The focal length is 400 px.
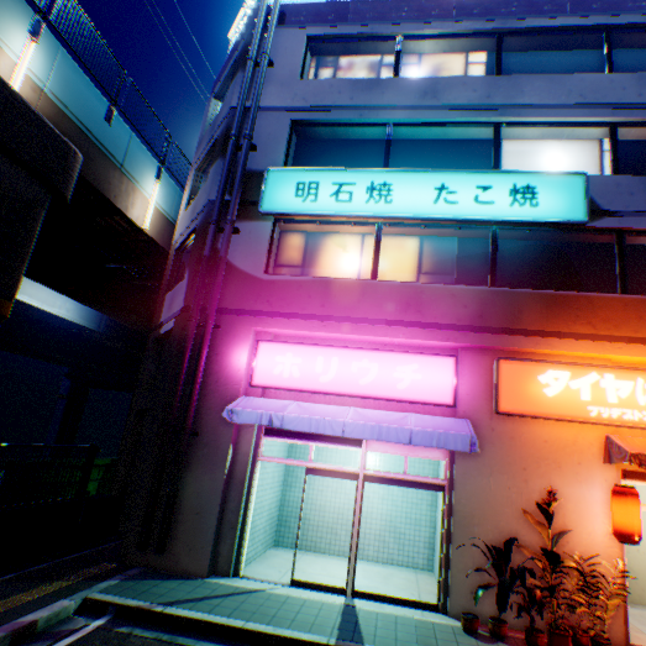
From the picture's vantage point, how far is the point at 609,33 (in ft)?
34.4

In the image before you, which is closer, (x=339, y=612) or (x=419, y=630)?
(x=419, y=630)

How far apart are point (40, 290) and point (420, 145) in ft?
64.1

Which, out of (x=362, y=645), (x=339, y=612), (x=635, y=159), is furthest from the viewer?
(x=635, y=159)

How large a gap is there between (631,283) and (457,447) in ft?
19.3

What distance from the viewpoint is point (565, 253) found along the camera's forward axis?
9.37m

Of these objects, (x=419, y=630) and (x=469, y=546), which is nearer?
(x=419, y=630)

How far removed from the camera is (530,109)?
10.0 m

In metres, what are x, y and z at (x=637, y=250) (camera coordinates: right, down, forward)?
(7.50, -1.71, 9.08)

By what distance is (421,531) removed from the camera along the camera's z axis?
10362mm

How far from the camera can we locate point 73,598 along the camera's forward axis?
6.47 metres

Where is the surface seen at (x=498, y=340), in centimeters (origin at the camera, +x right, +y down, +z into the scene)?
(382, 39, 836)

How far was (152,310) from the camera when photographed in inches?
807

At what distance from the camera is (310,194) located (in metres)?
10.3

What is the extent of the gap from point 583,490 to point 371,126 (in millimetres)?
10083

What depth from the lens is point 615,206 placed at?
8.84 metres

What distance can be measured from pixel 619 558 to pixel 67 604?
9562 millimetres

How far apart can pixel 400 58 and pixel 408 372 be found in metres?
9.60

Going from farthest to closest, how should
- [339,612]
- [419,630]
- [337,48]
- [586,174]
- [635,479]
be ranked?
[337,48] → [586,174] → [635,479] → [339,612] → [419,630]

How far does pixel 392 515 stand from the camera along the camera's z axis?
1063cm

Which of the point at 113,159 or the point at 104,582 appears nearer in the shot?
the point at 104,582

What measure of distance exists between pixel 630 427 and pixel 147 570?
10.2 m

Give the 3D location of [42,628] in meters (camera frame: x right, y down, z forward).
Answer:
(-4.11, 4.50, 5.80)
